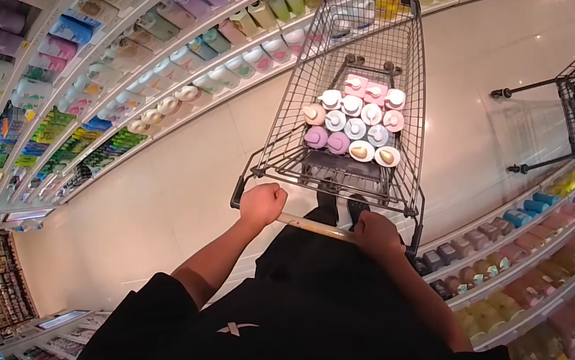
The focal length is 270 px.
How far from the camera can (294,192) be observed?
1.94 meters

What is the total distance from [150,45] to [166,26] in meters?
0.14

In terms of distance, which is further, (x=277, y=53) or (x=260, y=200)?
(x=277, y=53)

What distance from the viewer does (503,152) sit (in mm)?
1402

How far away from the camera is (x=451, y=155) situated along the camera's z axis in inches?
61.80

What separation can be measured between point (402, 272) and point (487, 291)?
0.66 metres

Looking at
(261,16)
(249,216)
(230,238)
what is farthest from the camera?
(261,16)

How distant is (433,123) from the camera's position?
163.6cm

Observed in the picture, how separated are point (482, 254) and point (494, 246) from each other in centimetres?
8.3

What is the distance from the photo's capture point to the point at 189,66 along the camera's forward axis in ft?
4.28

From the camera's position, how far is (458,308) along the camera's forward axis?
2.622ft

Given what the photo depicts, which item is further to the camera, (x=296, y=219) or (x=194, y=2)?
(x=194, y=2)

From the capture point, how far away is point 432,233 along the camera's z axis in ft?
5.16

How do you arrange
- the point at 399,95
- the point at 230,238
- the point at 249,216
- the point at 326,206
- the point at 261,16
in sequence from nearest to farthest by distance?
the point at 230,238 → the point at 249,216 → the point at 399,95 → the point at 261,16 → the point at 326,206

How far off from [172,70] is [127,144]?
3.475 feet

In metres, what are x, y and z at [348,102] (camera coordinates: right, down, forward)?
(0.225, -0.279, 0.940)

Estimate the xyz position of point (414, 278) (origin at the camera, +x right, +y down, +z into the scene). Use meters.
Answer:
(0.258, 0.200, 0.473)

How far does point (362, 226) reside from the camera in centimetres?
63.1

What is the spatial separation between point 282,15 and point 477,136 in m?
1.44

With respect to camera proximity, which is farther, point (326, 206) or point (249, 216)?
point (326, 206)

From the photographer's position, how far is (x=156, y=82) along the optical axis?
1317 millimetres

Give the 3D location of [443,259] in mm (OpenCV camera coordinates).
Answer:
(861, 441, 1251)

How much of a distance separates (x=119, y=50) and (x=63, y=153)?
1340mm
